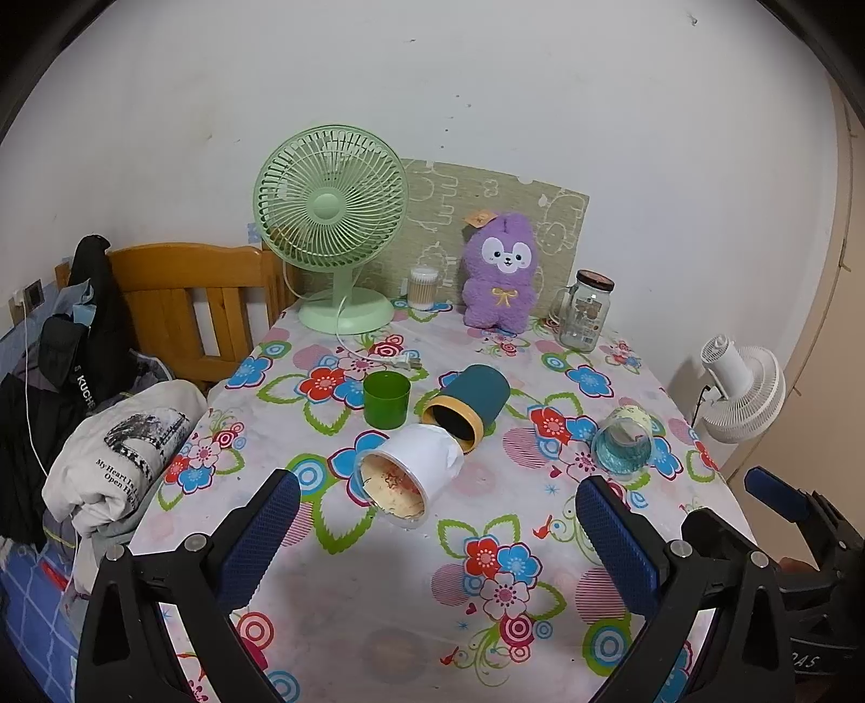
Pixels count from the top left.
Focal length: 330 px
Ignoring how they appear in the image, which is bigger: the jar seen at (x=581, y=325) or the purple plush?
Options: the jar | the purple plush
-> the purple plush
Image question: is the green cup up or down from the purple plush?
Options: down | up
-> down
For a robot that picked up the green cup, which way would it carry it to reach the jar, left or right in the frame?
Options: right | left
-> right
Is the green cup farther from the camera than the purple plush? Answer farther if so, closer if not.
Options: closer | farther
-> closer
